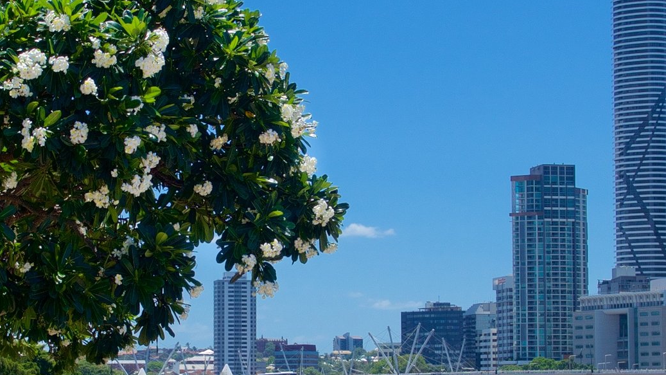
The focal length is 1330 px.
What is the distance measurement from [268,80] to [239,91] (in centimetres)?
29

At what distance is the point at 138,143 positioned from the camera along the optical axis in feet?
36.5

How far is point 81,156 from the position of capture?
36.4ft

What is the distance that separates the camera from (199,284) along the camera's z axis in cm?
1240

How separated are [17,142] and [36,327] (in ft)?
7.41

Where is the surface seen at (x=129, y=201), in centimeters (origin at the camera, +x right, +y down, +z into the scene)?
(-181, 12, 1174)

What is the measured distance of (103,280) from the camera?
11.6m

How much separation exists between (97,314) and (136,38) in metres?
2.42

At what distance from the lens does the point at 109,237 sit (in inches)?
476

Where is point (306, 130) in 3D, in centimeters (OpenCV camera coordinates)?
(-27, -55, 1297)

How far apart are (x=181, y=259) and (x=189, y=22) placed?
87.8 inches

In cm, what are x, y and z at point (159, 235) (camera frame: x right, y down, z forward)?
(-155, 43, 1181)

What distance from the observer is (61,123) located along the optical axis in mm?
11114

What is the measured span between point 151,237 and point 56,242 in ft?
2.77

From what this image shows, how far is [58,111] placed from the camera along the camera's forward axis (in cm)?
1112

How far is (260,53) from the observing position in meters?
12.6

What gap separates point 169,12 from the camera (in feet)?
41.2

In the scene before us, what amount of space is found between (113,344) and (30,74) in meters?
3.74
